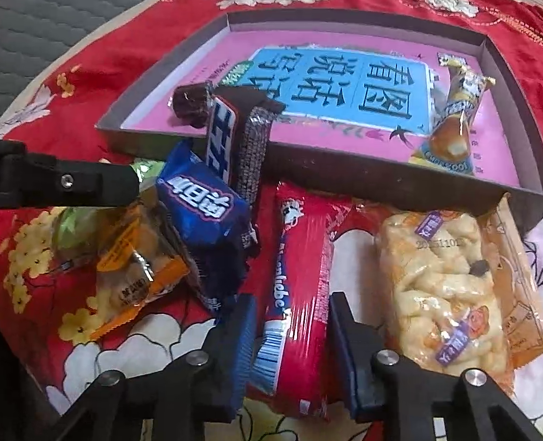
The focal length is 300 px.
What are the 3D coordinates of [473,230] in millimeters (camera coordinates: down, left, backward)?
(4, -86, -105)

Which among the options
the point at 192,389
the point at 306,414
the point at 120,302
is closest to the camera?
the point at 192,389

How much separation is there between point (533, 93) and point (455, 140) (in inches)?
6.49

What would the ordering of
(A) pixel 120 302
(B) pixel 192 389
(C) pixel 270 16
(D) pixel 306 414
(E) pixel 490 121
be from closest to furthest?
(B) pixel 192 389, (D) pixel 306 414, (A) pixel 120 302, (E) pixel 490 121, (C) pixel 270 16

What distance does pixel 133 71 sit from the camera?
0.28 m

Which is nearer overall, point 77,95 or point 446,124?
point 446,124

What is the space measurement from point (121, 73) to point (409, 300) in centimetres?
36.6

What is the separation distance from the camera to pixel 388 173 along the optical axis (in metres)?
0.13

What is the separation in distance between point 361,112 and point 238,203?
0.12 meters

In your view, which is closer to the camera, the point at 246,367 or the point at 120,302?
the point at 246,367

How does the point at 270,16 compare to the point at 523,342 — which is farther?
the point at 270,16

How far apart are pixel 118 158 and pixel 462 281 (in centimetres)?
22.5

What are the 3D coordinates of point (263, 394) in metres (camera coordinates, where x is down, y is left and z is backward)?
(0.066, 0.004, -0.099)

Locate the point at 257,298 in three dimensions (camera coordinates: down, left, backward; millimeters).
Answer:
(36, 7, -134)

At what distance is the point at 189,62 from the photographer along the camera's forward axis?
26.5cm

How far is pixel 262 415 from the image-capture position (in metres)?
0.10

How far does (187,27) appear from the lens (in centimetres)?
33.5

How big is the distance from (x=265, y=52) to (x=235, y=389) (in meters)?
0.29

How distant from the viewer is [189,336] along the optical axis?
0.13 metres

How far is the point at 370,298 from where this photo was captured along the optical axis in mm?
125

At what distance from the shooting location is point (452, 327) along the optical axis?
0.09 m

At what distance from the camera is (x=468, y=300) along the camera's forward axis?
0.09 metres

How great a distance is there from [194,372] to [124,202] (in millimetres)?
78
